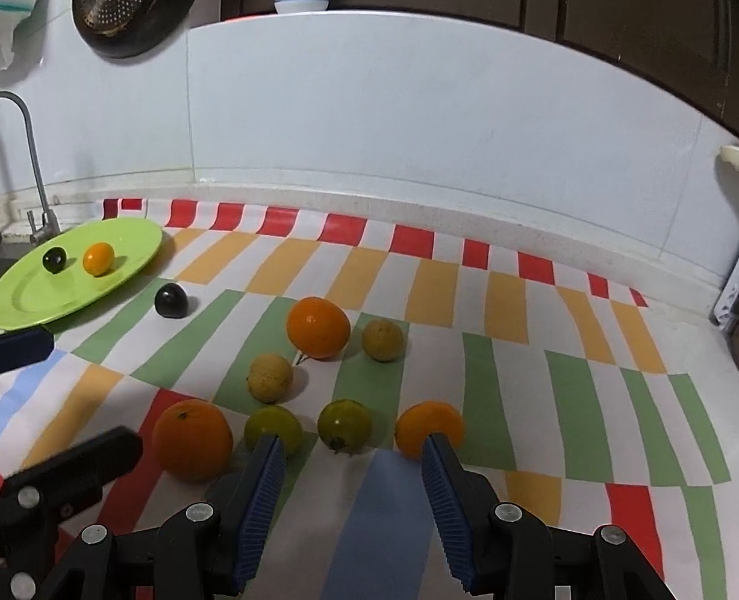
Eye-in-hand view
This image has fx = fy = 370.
- estimated depth of point (504, 316) (inches): 12
- line length point (93, 161) to point (610, 319) (inches): 28
- point (111, 96) camera depth (inches): 14
